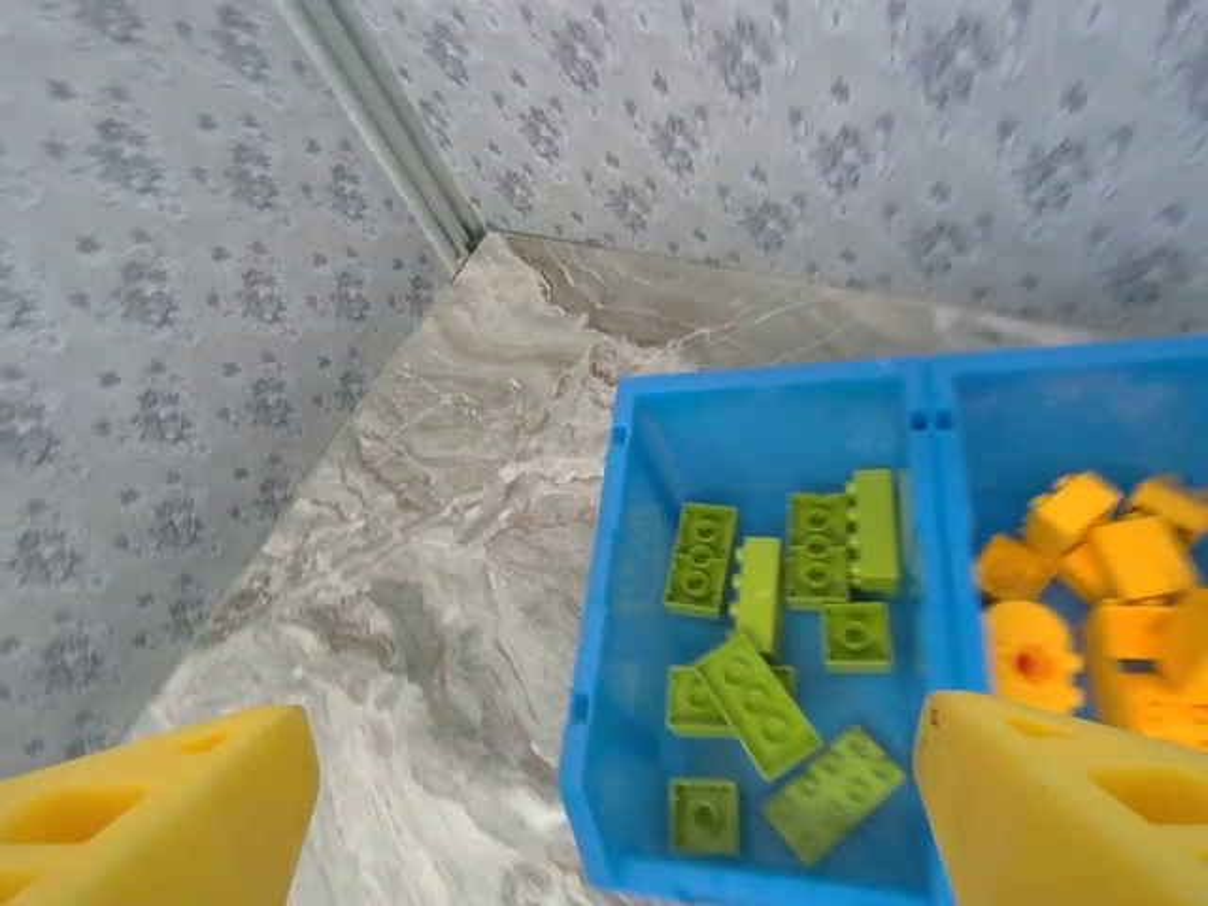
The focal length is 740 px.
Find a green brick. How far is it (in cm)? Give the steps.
Pixel: (693, 593)
Opposite edges: (691, 616), (709, 504)
Size in the image = sqrt((709 - 691)^2 + (616 - 504)^2) = 113 px
Actual size ≈ 6.8 cm
Depth = focal length * actual size / size in the image = 740 * 6.8 / 113 = 44.5 cm
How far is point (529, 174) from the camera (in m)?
0.609
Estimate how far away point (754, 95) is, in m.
0.444
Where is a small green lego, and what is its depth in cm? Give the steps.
Pixel: (820, 806)
Opposite edges: (784, 839), (883, 750)
Size in the image = sqrt((883 - 784)^2 + (839 - 750)^2) = 133 px
Actual size ≈ 6.3 cm
Depth = focal length * actual size / size in the image = 740 * 6.3 / 133 = 35.1 cm
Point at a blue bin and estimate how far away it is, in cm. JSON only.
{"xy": [946, 429], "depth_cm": 33.1}
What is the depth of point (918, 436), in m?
0.328
